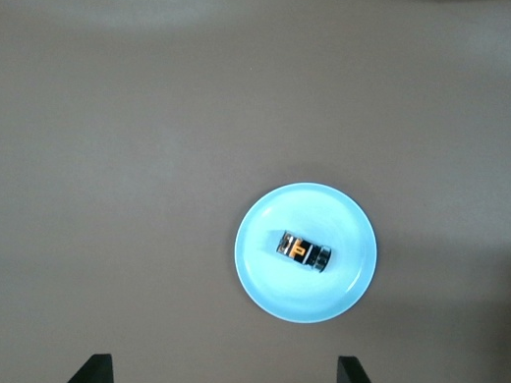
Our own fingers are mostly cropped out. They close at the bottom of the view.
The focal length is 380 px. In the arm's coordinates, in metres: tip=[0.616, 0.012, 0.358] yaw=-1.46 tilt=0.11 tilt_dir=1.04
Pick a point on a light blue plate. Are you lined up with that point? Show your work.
Light blue plate: pixel (297, 293)
Going straight down, the gripper lands at: (264, 271)
Gap right in the picture ≈ 0.044 m
Gap up in the picture ≈ -0.029 m
Picture right, in the arm's axes = (cos(yaw), sin(yaw)) = (cos(-1.46), sin(-1.46)) = (0.111, -0.994)
Picture up, in the arm's axes = (-sin(yaw), cos(yaw)) = (0.994, 0.111)
Move = gap right × picture right + gap up × picture up = 0.044 × (0.111, -0.994) + (-0.029) × (0.994, 0.111) = (-0.024, -0.047) m
Goal = tip + move = (0.616, 0.012) + (-0.024, -0.047) = (0.592, -0.035) m
Length of the move = √((-0.024)² + (-0.047)²) = 0.053 m
Lined up (within 0.02 m)? 0.053 ≥ 0.02, so no
